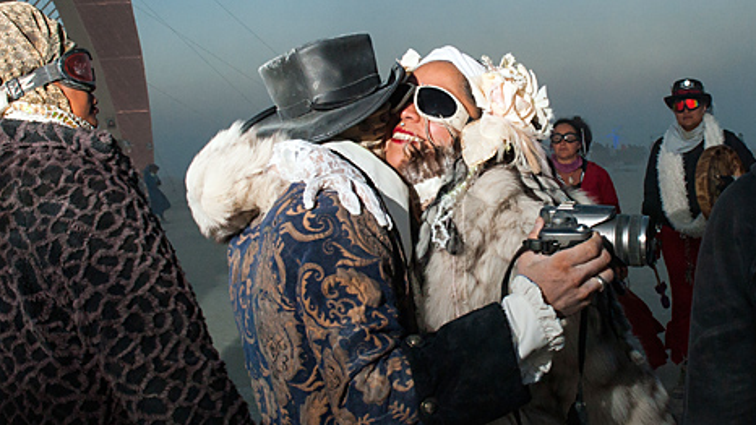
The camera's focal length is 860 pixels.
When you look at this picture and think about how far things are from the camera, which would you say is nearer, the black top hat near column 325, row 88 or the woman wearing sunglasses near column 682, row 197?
the black top hat
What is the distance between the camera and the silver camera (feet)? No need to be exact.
4 ft
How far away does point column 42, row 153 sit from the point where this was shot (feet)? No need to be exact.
4 ft
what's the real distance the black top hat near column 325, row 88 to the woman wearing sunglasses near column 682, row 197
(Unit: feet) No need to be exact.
9 ft
